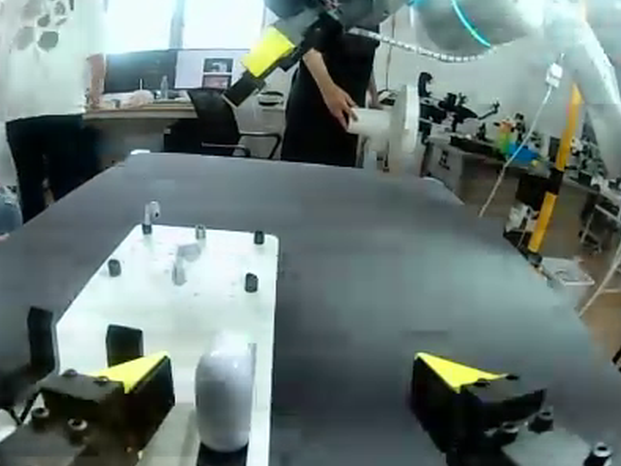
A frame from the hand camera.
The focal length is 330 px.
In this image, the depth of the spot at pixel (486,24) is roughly 0.28 meters.
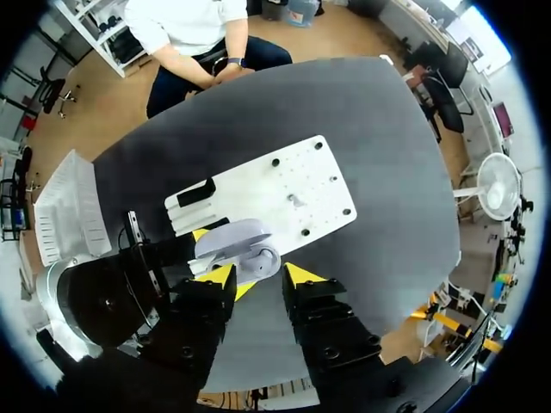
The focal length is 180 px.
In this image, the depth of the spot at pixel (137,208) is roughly 0.28 meters.
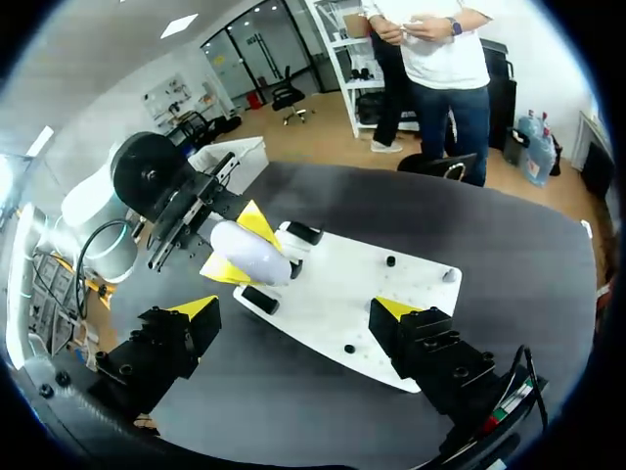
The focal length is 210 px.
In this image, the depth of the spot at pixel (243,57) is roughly 3.00 meters.
